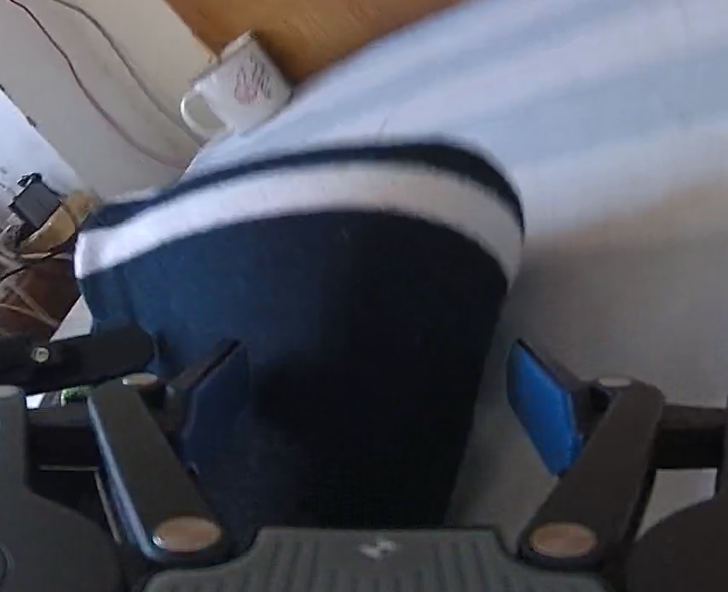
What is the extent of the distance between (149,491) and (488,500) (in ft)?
0.423

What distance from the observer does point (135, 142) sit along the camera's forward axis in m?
0.794

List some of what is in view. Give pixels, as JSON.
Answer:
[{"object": "navy garment", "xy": [321, 310]}]

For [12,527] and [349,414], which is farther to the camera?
[349,414]

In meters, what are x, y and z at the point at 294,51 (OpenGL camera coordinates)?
(-0.072, 0.245, -0.601)

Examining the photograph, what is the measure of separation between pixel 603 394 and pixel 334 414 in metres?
0.080

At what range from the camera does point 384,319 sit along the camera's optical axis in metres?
0.158

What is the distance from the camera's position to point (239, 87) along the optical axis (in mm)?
590

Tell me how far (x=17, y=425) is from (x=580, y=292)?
0.194m

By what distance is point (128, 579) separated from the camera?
5.5 centimetres

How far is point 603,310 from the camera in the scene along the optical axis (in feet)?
0.684

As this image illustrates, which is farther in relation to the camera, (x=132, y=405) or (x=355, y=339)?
(x=355, y=339)

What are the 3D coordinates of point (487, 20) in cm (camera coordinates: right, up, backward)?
(9.3, 20.7, -43.8)

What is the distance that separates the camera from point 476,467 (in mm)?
189

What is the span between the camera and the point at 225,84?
1.936 ft

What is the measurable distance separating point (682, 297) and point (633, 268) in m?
0.027

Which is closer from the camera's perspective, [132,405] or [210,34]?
[132,405]

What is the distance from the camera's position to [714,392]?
0.158 meters
